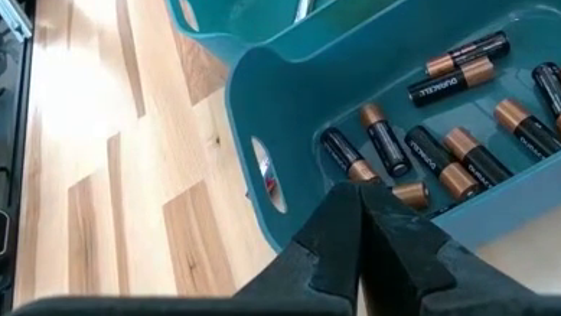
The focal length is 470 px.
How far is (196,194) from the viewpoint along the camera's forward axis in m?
0.338

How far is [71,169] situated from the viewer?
0.424 meters

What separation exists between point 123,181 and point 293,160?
174mm

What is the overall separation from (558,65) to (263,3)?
0.805ft

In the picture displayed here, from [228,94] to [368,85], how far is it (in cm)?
9.8

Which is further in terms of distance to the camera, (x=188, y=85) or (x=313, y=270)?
(x=188, y=85)

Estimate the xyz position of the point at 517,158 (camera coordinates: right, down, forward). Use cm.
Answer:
(12.2, 0.0, 23.5)

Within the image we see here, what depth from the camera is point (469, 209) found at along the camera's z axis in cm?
16.1

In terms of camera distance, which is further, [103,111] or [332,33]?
[103,111]

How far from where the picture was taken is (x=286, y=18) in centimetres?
38.1

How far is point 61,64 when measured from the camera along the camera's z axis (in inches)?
20.97

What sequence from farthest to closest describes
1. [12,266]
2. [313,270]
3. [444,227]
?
[12,266] → [444,227] → [313,270]

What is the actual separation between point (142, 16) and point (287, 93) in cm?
28.7

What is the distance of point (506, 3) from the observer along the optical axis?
27.0 cm

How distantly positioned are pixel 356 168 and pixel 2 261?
0.301 metres

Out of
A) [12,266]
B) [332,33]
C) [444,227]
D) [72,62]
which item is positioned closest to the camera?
[444,227]

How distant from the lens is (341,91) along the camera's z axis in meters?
0.296

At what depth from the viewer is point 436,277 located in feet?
0.208

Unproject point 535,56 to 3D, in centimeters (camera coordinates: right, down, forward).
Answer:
(14.6, -5.8, 25.7)

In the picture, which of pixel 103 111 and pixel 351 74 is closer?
pixel 351 74

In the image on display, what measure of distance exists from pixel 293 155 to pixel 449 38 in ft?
0.398

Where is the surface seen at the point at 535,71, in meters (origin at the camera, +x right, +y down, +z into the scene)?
(0.138, -0.047, 0.243)

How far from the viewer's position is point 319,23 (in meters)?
0.298
